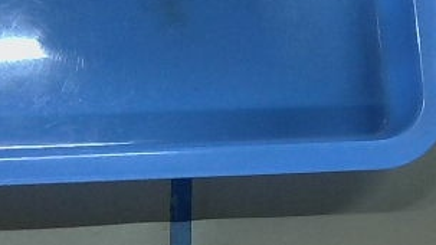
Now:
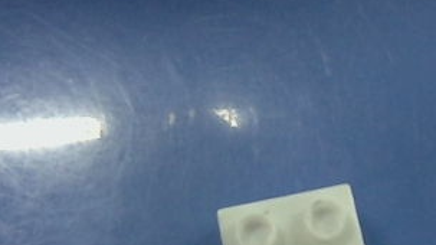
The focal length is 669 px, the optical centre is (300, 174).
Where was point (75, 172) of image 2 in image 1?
out of view
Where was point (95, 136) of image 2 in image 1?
out of view
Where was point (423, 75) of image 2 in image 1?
out of view
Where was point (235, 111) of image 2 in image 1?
out of view
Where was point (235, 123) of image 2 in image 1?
out of view
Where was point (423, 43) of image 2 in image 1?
out of view
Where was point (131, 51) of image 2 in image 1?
out of view
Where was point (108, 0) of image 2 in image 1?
out of view
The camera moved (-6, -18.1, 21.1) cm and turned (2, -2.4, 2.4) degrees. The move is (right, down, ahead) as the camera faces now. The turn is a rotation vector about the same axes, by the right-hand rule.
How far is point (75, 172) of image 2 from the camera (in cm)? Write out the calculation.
In image 1: out of view, so can't triangulate
Estimated depth ≈ 17.8 cm
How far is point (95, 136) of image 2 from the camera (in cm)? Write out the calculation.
In image 1: out of view, so can't triangulate
Estimated depth ≈ 18.1 cm
